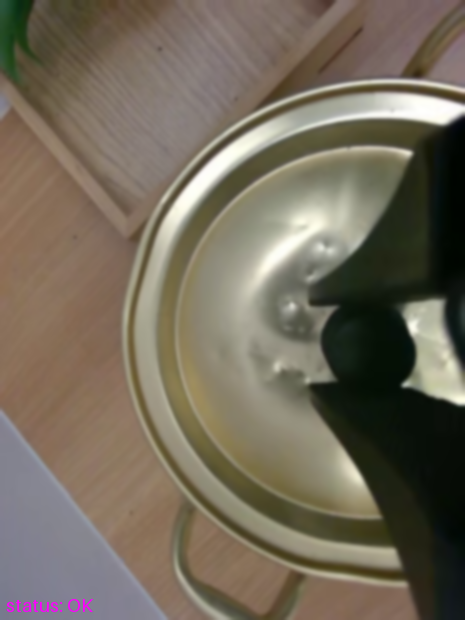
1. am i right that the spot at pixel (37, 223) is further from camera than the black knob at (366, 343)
Yes
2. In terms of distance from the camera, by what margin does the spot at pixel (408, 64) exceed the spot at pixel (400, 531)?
12.0 cm
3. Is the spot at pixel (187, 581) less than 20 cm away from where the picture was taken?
Yes
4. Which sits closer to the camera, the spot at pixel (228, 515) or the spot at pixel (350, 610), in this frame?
The spot at pixel (228, 515)
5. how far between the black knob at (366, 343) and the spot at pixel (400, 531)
5.2 cm
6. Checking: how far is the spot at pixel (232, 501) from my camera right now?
13.7 cm
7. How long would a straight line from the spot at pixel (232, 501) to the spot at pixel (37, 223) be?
19.5 cm
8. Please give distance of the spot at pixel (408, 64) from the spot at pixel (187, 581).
24.6 cm
